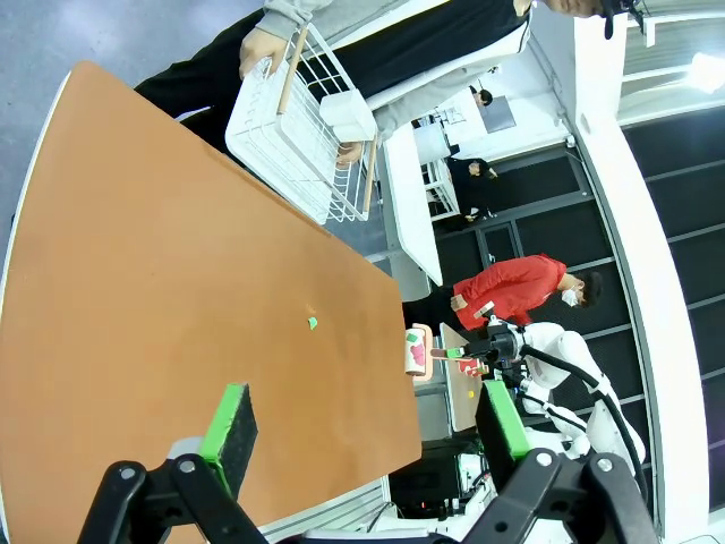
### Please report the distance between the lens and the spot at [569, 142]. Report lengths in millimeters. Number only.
3153

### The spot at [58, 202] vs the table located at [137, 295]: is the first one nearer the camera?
Yes.

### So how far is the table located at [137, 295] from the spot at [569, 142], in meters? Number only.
3.630

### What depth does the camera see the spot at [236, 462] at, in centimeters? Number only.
11.4

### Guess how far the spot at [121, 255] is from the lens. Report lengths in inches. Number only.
16.6

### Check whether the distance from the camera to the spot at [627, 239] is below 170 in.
Yes.

